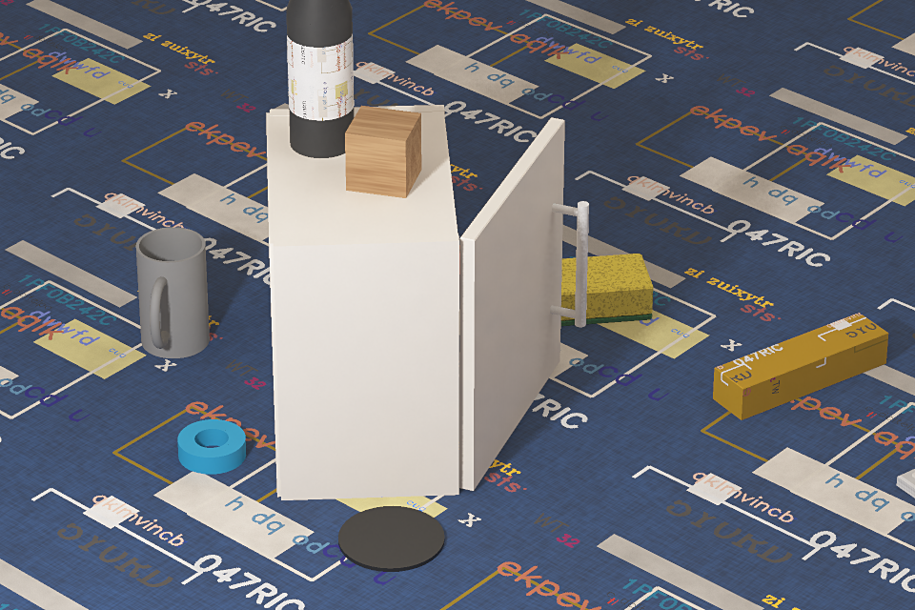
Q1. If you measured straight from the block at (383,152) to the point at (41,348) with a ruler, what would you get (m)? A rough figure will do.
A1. ~0.5 m

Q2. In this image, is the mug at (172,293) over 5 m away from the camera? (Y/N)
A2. N

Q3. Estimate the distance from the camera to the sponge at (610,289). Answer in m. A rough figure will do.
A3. ~3.4 m

